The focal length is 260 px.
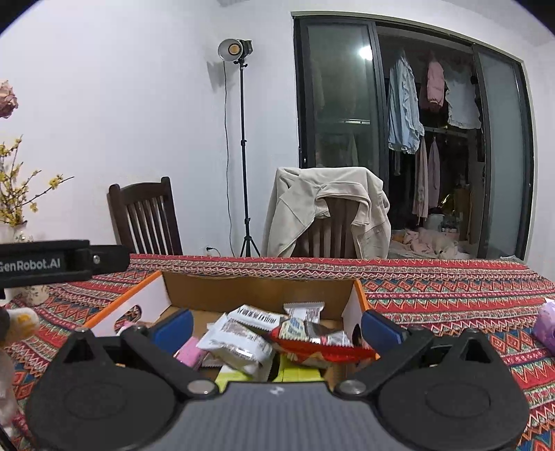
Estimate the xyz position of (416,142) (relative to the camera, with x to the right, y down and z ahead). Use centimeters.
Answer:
(132.7, -104.2, 207.6)

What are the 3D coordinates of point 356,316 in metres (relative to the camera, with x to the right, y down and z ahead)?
(0.098, 0.082, 0.306)

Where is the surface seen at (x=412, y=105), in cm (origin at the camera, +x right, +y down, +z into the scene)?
(130.5, -141.3, 197.1)

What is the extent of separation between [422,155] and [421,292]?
2.779 m

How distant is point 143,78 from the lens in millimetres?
857

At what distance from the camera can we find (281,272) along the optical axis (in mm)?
576

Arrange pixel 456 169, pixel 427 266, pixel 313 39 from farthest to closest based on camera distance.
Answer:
pixel 456 169
pixel 313 39
pixel 427 266

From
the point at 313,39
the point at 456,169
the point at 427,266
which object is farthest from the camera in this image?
the point at 456,169

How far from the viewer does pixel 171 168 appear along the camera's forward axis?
1.181 m

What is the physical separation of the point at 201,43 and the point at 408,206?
292.0 cm

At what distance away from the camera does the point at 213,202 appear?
1.630m

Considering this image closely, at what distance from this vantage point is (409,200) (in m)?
2.963

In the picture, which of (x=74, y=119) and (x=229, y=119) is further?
(x=229, y=119)

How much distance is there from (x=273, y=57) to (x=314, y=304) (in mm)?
1921

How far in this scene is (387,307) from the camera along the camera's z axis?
40.6 cm

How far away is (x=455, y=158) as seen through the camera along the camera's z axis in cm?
281.1

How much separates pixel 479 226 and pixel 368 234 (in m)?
2.710

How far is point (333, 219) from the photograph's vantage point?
3.764 feet

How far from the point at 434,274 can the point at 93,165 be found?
1076 mm

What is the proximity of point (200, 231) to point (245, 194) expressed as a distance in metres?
0.476

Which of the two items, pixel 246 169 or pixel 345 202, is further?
pixel 246 169

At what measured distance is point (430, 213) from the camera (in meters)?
3.069
